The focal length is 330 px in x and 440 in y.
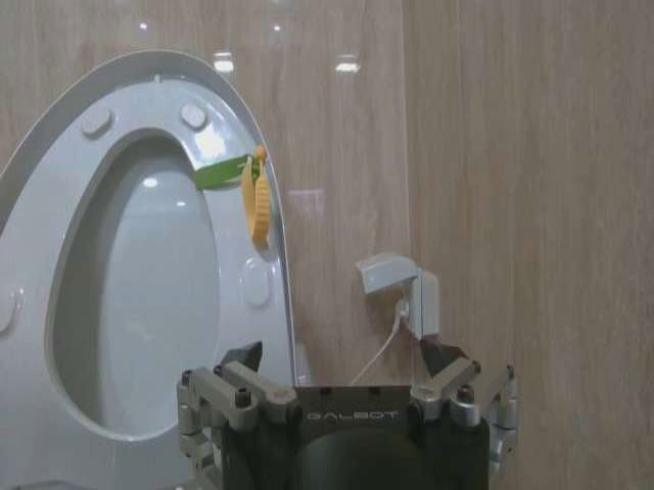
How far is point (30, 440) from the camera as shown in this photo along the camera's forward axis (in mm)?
372

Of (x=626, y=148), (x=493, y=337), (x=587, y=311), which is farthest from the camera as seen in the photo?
(x=493, y=337)

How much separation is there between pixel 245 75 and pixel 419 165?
16.89 inches

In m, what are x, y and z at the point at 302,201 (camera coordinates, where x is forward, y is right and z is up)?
(0.796, -0.065, 0.083)

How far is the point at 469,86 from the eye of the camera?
1.736 feet

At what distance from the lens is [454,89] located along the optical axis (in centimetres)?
57.9

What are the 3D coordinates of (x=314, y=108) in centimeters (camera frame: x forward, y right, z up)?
(78.9, -3.8, 24.9)

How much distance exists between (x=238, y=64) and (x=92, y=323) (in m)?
0.517

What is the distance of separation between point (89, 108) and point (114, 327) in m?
0.242

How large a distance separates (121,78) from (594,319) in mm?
666

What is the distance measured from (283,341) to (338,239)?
0.424 metres

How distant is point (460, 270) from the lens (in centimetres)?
58.1

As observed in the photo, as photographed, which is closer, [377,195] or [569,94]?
[569,94]

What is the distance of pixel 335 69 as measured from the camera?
789 mm

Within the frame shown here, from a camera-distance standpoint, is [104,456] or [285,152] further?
[285,152]

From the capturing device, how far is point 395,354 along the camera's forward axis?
2.583 ft

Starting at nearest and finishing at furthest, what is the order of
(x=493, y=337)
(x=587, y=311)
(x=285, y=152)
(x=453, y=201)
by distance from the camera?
(x=587, y=311)
(x=493, y=337)
(x=453, y=201)
(x=285, y=152)

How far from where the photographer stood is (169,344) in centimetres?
46.4

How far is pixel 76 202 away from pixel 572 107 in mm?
604

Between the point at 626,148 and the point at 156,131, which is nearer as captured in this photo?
the point at 626,148

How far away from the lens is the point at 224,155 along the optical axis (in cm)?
45.7

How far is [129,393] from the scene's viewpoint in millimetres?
441

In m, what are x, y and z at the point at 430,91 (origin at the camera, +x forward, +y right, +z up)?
(0.670, 0.204, 0.238)
